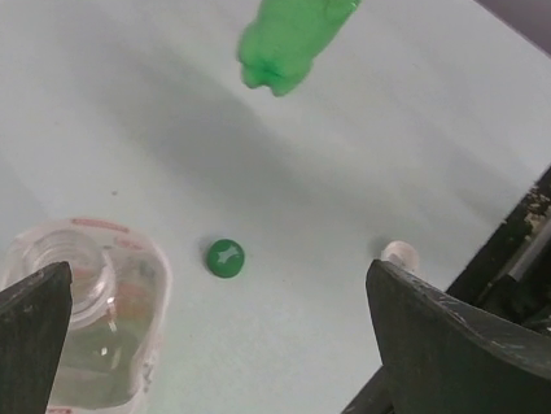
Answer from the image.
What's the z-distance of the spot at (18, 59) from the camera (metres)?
0.449

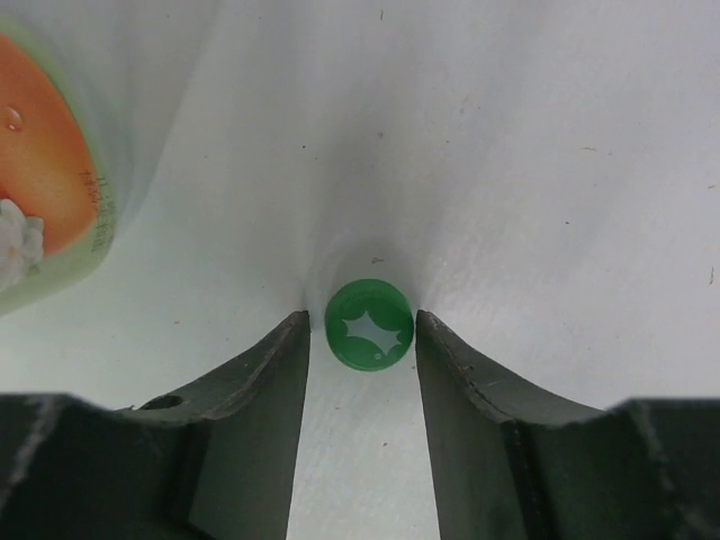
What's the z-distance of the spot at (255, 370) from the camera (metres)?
0.094

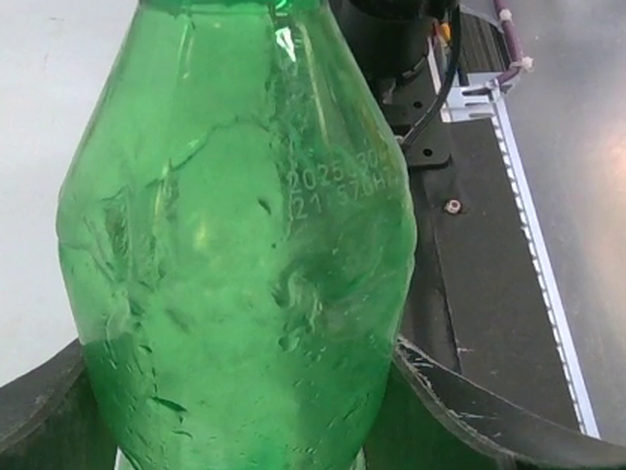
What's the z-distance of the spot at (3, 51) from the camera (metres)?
0.444

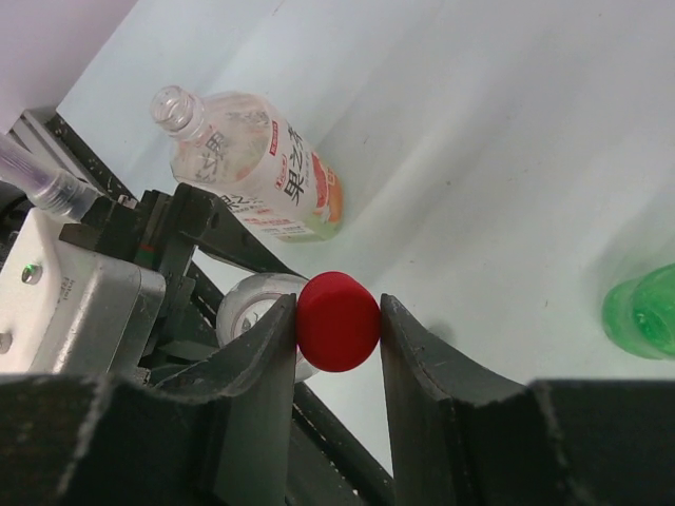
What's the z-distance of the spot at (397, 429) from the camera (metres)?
0.105

